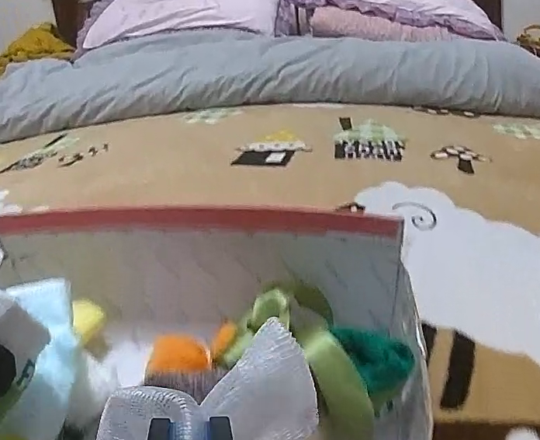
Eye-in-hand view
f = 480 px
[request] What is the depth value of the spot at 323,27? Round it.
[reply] 140 centimetres
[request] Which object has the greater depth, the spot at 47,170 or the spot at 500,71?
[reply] the spot at 500,71
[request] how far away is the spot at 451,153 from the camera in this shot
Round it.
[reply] 64 centimetres
